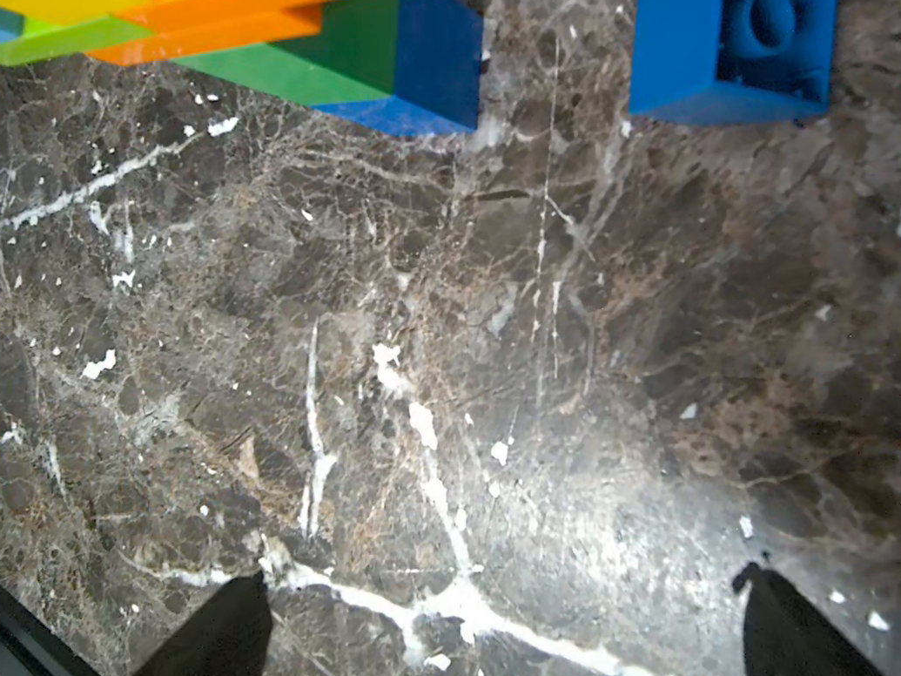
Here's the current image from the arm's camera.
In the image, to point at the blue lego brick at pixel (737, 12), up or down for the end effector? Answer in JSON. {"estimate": "up"}
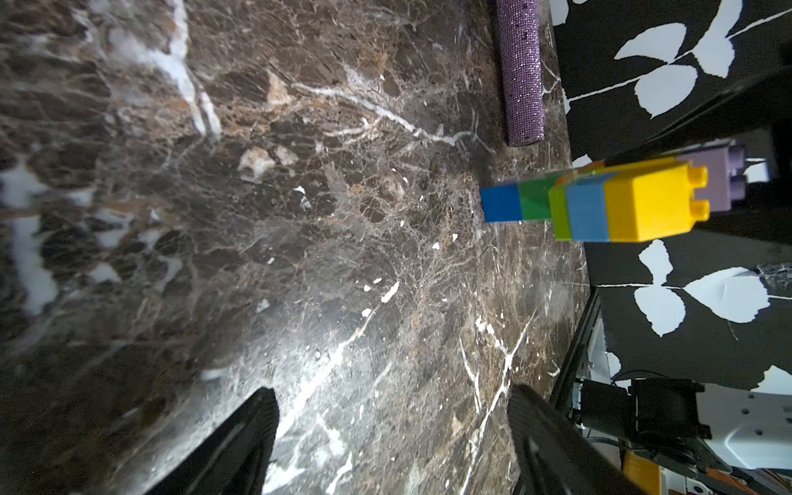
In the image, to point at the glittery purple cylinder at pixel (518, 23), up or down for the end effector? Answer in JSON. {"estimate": "up"}
